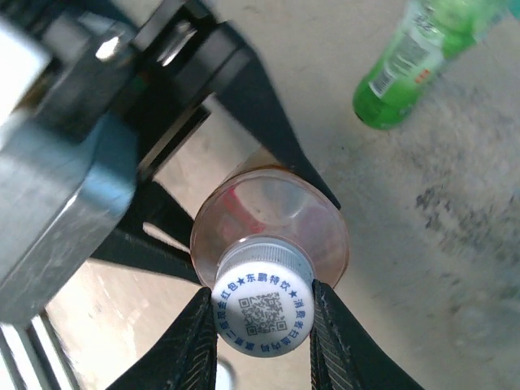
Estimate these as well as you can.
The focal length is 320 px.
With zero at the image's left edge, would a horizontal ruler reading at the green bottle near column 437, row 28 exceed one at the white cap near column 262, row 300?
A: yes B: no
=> A
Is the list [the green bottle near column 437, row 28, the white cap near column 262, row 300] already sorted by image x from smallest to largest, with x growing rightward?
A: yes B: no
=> B
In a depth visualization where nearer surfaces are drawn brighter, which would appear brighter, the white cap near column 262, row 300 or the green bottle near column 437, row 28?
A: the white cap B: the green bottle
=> A
